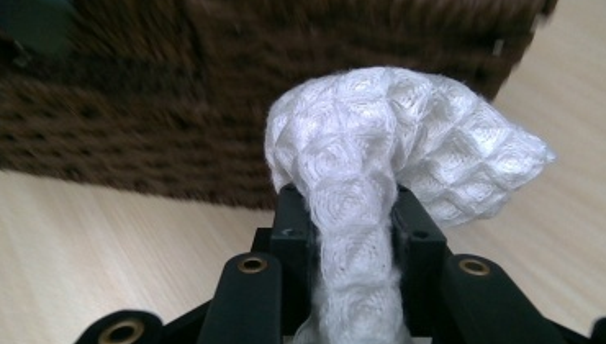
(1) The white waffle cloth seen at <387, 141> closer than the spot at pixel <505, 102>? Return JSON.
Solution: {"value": true}
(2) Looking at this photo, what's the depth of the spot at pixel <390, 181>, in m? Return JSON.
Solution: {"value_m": 0.082}
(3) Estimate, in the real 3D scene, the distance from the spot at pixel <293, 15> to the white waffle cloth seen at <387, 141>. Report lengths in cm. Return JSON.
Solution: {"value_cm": 4.0}
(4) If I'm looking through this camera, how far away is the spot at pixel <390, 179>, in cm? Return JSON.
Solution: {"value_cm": 8.2}
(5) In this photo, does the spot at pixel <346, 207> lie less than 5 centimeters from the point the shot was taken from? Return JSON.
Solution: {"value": false}
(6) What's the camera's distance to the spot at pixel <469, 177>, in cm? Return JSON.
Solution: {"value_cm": 8.6}
